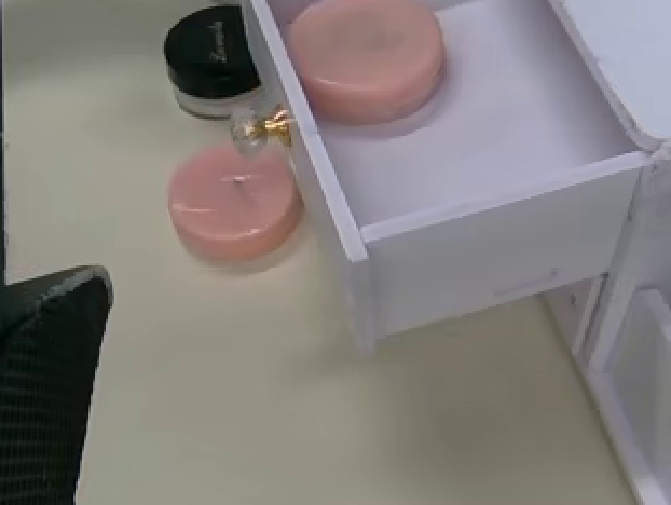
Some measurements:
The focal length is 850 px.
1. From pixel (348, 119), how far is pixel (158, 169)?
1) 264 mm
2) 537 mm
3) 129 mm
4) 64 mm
3
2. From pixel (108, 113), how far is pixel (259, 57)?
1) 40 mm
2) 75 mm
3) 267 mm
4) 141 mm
4
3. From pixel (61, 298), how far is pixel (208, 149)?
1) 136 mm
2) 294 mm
2
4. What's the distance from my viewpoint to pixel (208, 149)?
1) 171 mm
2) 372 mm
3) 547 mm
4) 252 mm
2
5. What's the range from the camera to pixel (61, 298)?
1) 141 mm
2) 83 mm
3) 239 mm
2
